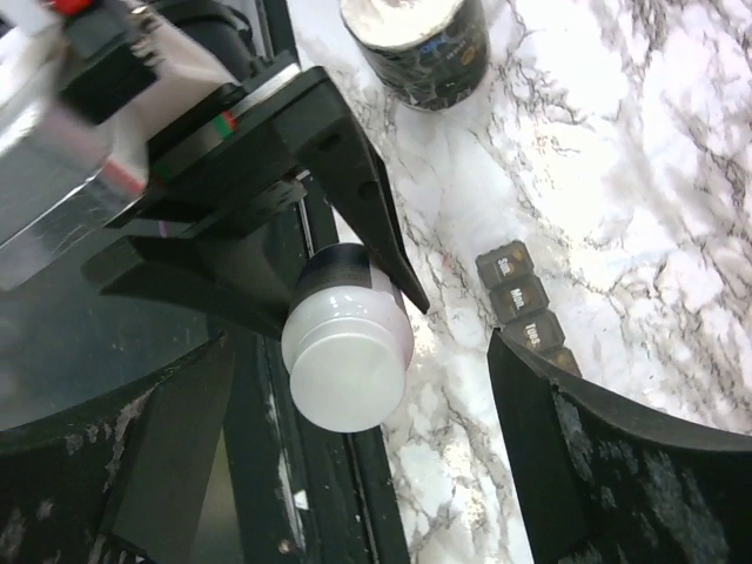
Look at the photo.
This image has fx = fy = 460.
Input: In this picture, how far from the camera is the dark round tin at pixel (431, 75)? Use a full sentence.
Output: From the viewpoint of this photo, the dark round tin at pixel (431, 75) is 35.6cm away.
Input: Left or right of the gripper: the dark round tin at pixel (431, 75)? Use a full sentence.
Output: From the hand's current position, the dark round tin at pixel (431, 75) is to the right.
